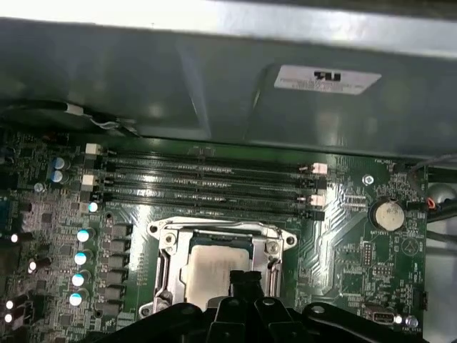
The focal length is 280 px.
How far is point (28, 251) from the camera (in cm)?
19.2
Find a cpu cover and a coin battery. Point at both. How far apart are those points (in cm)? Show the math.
Cpu cover: at (222, 230), depth ≈ 19.2 cm
Coin battery: at (387, 213), depth ≈ 19.2 cm
Difference in the image plane ≈ 11.3 cm
Depth difference = 19.2 − 19.2 = 0.0 cm
Distance = √(difference in the image plane² + depth difference²) = √(11.3² + 0.0²) = 11.3 cm
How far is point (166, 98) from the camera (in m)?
0.12
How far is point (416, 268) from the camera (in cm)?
19.5
